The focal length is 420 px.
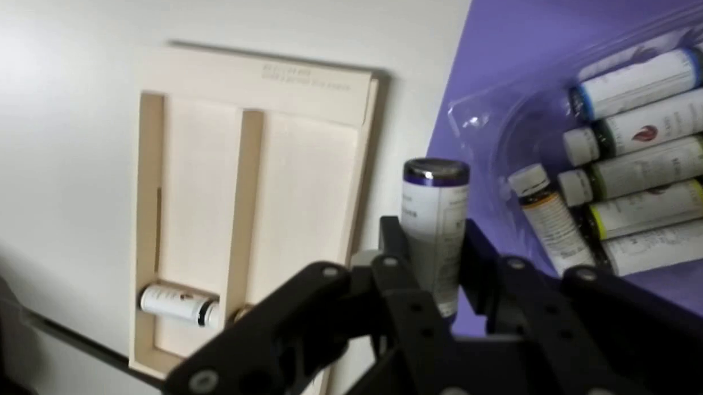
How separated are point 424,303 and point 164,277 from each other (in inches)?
13.53

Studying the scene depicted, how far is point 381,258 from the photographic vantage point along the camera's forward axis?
0.129m

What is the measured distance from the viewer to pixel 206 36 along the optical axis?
0.322 m

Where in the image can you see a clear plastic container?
(479, 115)

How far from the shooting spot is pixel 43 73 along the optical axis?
37.4 cm

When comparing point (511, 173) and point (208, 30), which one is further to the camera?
point (208, 30)

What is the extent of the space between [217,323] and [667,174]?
33.5 cm

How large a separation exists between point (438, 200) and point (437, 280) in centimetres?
3.2

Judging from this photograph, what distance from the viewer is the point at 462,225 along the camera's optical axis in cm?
15.9

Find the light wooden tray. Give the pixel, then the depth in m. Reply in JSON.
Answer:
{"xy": [256, 83], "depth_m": 0.289}

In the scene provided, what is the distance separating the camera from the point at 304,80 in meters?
0.279

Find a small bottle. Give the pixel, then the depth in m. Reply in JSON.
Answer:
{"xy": [434, 200], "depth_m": 0.152}

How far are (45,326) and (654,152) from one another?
0.567m

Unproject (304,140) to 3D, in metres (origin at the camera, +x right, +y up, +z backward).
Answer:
(-0.036, 0.044, -0.317)

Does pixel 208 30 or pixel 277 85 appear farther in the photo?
pixel 208 30

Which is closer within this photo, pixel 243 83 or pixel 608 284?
pixel 608 284

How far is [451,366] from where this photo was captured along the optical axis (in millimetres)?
76

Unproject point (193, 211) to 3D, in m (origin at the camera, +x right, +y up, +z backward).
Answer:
(-0.136, -0.012, -0.359)

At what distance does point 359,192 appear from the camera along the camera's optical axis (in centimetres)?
30.3

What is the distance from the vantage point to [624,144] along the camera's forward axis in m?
0.238
